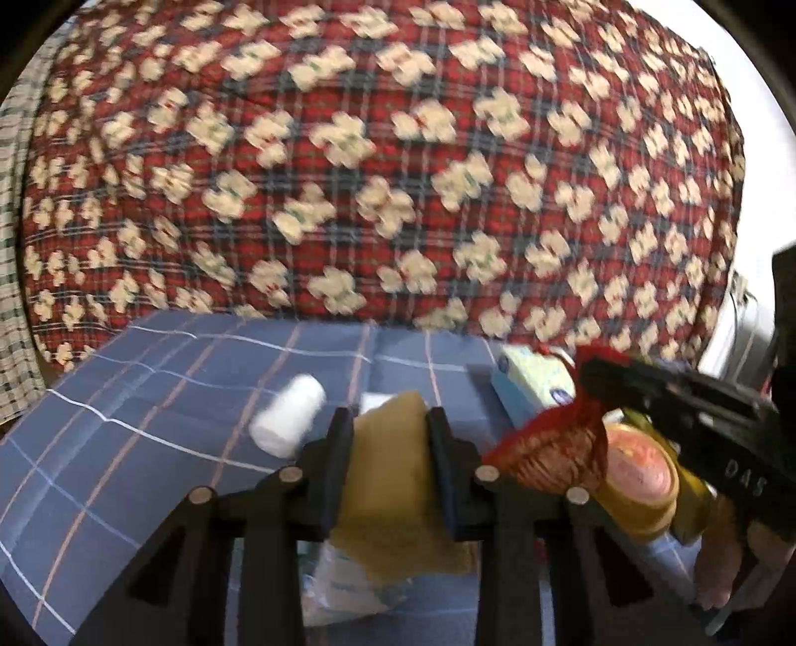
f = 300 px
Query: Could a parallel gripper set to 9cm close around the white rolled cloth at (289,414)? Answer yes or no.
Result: Yes
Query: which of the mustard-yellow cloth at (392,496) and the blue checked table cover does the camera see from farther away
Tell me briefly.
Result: the blue checked table cover
